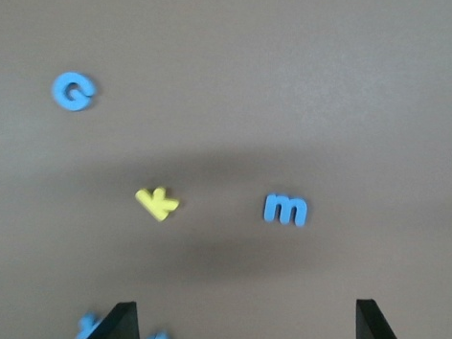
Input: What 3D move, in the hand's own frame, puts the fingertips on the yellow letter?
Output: left: 3.5 inches, up: 0.6 inches, forward: 6.5 inches
